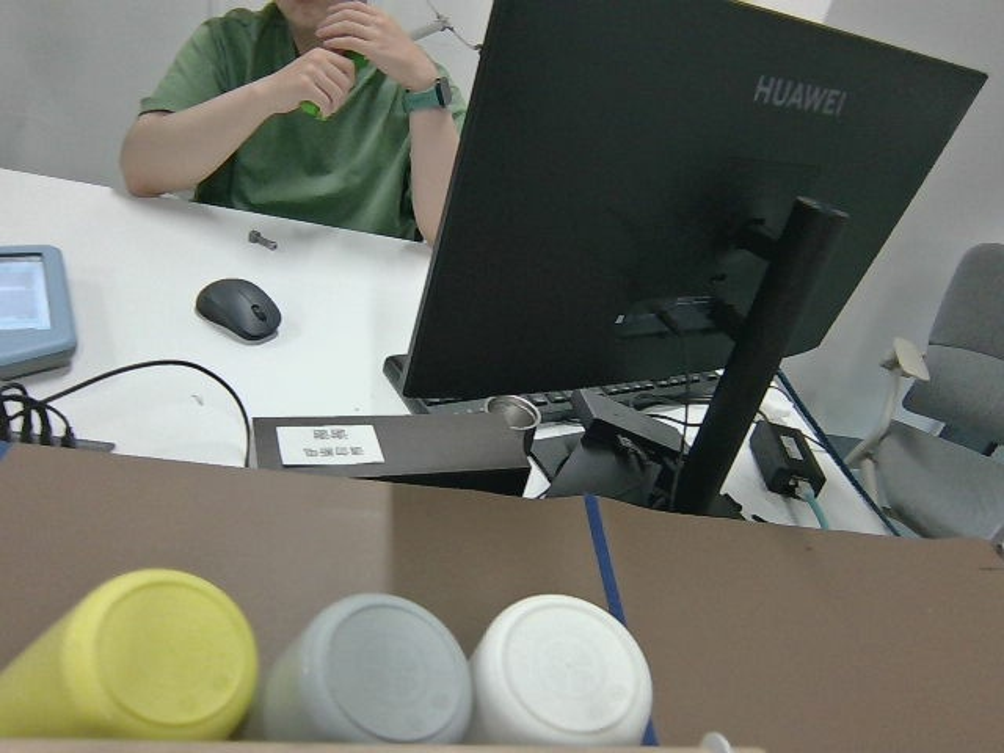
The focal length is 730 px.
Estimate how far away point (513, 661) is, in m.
0.23
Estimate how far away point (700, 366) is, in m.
0.70
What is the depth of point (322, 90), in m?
0.94
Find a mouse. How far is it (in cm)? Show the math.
Pixel: (236, 305)
Edges: (205, 288), (278, 327)
Size in pixels = √((278 - 205)² + (327 - 288)²) = 83 px
Actual size ≈ 9.6 cm
Distance from the camera = focal length × actual size / size in pixels = 730 × 9.6 / 83 = 84.4 cm
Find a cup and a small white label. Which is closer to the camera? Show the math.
Cup: pixel (559, 673), depth ≈ 22.9 cm
Small white label: pixel (305, 446), depth ≈ 58.4 cm
Depths: 22.9 < 58.4
Closer: cup
